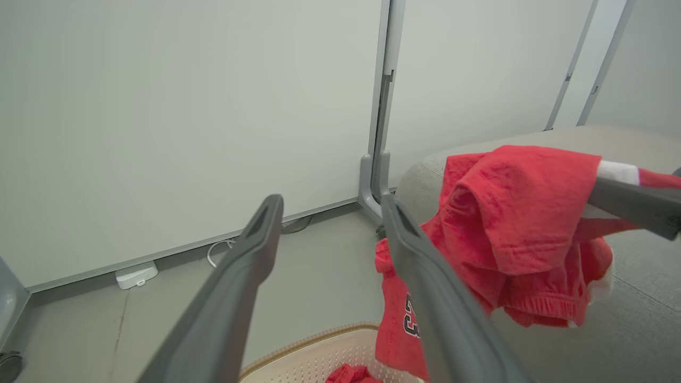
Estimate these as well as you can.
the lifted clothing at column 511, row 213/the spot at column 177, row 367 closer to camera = the spot at column 177, row 367
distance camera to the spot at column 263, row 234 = 8 cm
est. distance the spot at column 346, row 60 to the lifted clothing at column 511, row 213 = 63 cm
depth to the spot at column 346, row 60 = 68 cm
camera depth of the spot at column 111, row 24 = 44 cm
